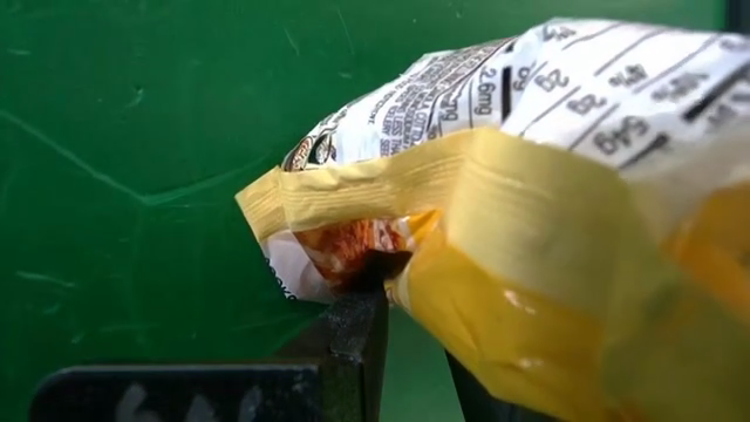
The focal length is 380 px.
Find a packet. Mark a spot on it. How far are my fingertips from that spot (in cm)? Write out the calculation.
Where the fingertips would meet: pixel (413, 281), depth ~ 11.0 cm
Packet: pixel (551, 235), depth ~ 4.8 cm
Ahead = object depth - fingertip depth = 4.8 - 11.0 = -6.2 cm
Right of the fingertips ~ 1.2 cm
Down from the fingertips ~ -1.6 cm
Straight-line distance = sqrt(ahead**2 + right**2 + down**2) = sqrt((-6.2)**2 + 1.2**2 + (-1.6)**2) = 6.5 cm
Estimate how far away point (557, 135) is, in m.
0.049
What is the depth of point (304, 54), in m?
0.087
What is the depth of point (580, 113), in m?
0.048
